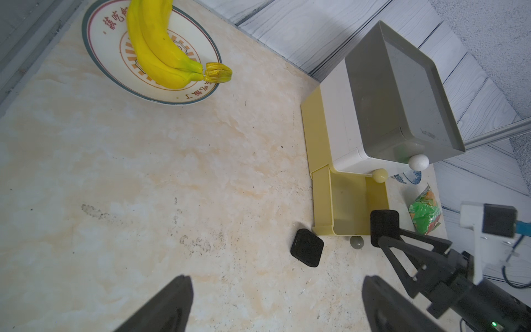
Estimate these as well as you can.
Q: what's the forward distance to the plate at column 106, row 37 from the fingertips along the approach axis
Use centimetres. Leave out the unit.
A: 28.4
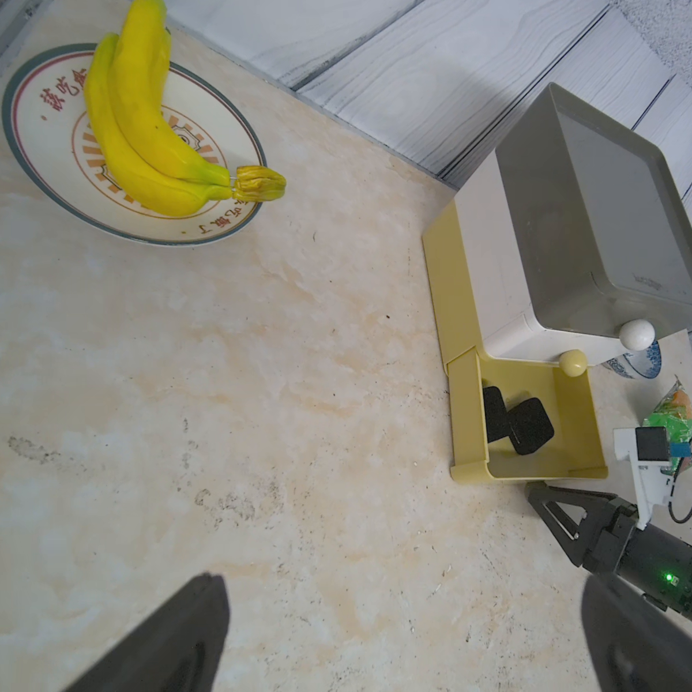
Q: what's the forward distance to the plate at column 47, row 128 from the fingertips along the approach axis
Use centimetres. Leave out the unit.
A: 30.6
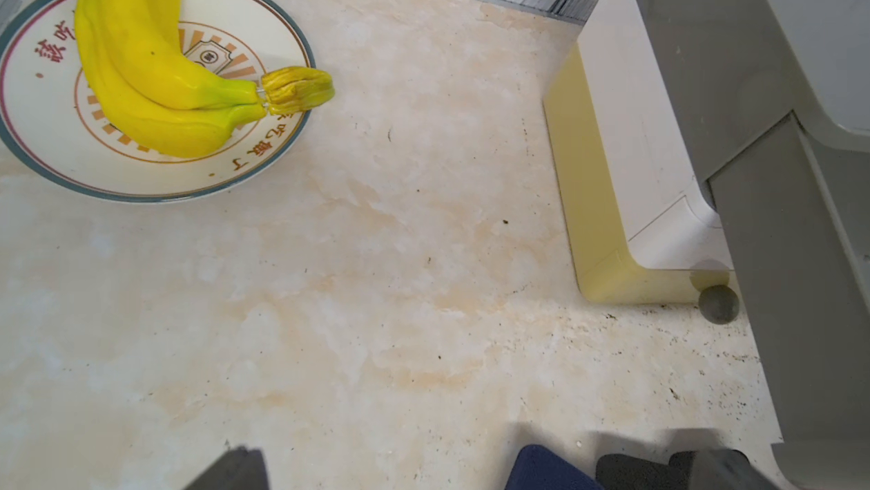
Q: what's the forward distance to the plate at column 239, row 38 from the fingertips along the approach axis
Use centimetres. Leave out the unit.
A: 31.8
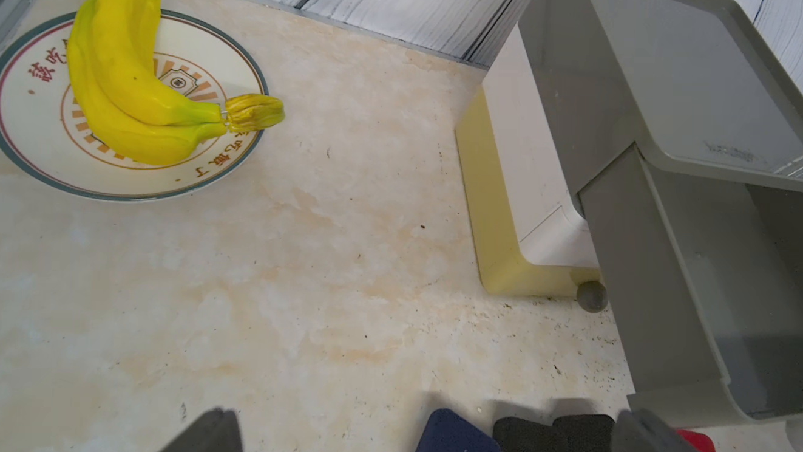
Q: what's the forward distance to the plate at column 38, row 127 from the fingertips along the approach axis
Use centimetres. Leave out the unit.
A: 23.6
